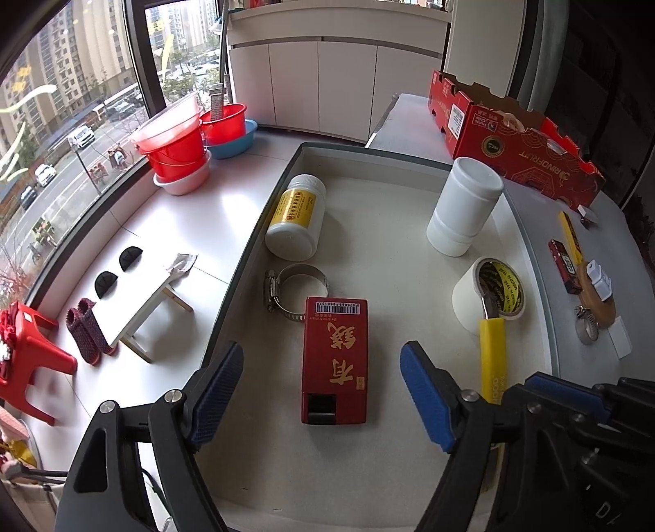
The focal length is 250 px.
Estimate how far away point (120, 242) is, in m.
0.922
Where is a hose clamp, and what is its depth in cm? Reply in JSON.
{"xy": [293, 293], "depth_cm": 16.2}
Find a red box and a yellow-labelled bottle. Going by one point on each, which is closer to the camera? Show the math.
Red box: at (335, 360), depth ~ 12.0 cm
Yellow-labelled bottle: at (298, 215), depth ~ 15.5 cm
Compare the depths: 12.0 < 15.5
Closer to the camera: red box
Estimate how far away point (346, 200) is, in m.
0.211
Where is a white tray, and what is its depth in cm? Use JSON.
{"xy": [381, 229], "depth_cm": 19.3}
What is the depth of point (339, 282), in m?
0.167
